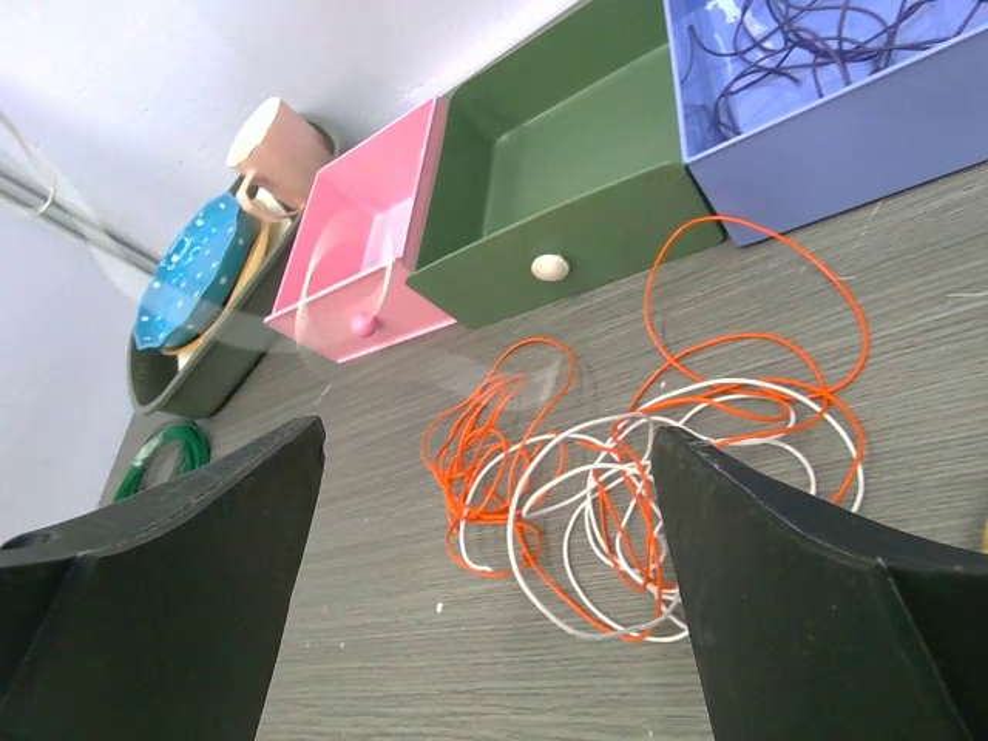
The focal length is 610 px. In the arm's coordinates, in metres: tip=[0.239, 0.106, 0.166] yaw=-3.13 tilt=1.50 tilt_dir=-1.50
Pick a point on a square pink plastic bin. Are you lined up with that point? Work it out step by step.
Square pink plastic bin: pixel (355, 253)
Spot straight below the gripper: (726, 580)
Error right in the image ~ -0.266 m
Error up in the image ~ 0.334 m
Image right, in the arm's axes = (cos(yaw), sin(yaw)) = (cos(-3.13), sin(-3.13)) = (-1.000, -0.012)
Image up, in the arm's axes = (-sin(yaw), cos(yaw)) = (0.012, -1.000)
Move = error right * image right + error up * image up = -0.266 * (-1.000, -0.012) + 0.334 * (0.012, -1.000) = (0.270, -0.331) m
Goal = tip + move = (0.239, 0.106) + (0.270, -0.331) = (0.509, -0.225) m
Distance to move = sqrt(0.270**2 + (-0.331)**2) = 0.427 m
Lined up (within 0.02 m)? 0.427 >= 0.02, so no
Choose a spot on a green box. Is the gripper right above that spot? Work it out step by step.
Green box: pixel (561, 162)
Spot straight below the gripper: (726, 580)
Error right in the image ~ -0.052 m
Error up in the image ~ 0.308 m
Image right, in the arm's axes = (cos(yaw), sin(yaw)) = (cos(-3.13), sin(-3.13)) = (-1.000, -0.012)
Image up, in the arm's axes = (-sin(yaw), cos(yaw)) = (0.012, -1.000)
Move = error right * image right + error up * image up = -0.052 * (-1.000, -0.012) + 0.308 * (0.012, -1.000) = (0.056, -0.307) m
Goal = tip + move = (0.239, 0.106) + (0.056, -0.307) = (0.295, -0.201) m
Distance to move = sqrt(0.056**2 + (-0.307)**2) = 0.312 m
Lined up (within 0.02 m)? 0.312 >= 0.02, so no
